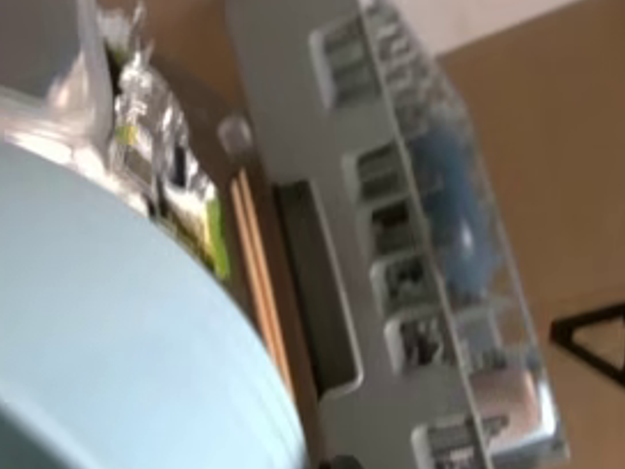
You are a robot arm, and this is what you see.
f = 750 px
further back: the spot at pixel [598, 90] or the spot at pixel [175, 467] ... the spot at pixel [598, 90]
front-most of the spot at pixel [49, 141], the spot at pixel [600, 187] ... the spot at pixel [49, 141]
measured distance the spot at pixel [600, 187] to the spot at pixel [49, 141] ... 101.1 centimetres
which farther the spot at pixel [304, 88] or the spot at pixel [83, 350] ... the spot at pixel [304, 88]
depth to the spot at pixel [506, 272] ... 96.3 centimetres
straight-line distance the spot at pixel [506, 272] to the spot at pixel [83, 350] ... 93.8 centimetres
the spot at pixel [304, 88] ↔ the spot at pixel [175, 467] distance ... 48.9 centimetres
